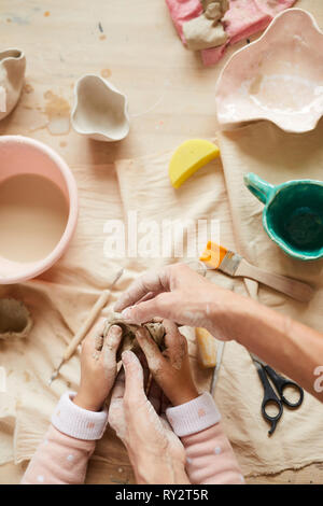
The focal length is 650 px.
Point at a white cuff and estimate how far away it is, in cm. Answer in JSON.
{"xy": [79, 419], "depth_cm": 87.4}
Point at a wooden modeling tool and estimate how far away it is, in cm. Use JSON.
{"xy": [86, 326], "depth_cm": 96.2}
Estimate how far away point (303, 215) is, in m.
0.985
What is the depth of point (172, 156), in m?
0.996
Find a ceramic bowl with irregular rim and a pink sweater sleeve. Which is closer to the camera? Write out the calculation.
Ceramic bowl with irregular rim: pixel (99, 110), depth ≈ 101.1 cm
Pink sweater sleeve: pixel (66, 445), depth ≈ 87.4 cm
Comparison: 87.4 < 101.1
Closer: pink sweater sleeve
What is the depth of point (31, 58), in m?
1.034
